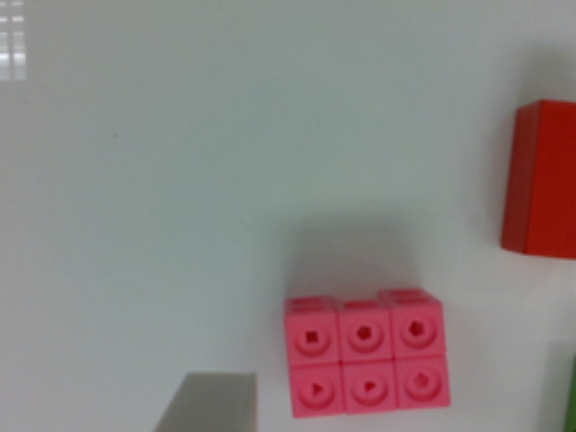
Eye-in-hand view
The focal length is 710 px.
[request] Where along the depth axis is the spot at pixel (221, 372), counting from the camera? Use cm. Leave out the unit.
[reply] 30.2
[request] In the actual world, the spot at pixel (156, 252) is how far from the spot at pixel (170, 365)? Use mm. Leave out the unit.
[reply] 48
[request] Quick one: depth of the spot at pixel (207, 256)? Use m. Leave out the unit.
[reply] 0.299
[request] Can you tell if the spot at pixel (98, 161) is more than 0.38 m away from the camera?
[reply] nope
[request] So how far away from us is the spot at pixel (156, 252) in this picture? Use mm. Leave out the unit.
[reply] 299
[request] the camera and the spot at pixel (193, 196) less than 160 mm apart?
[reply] nope
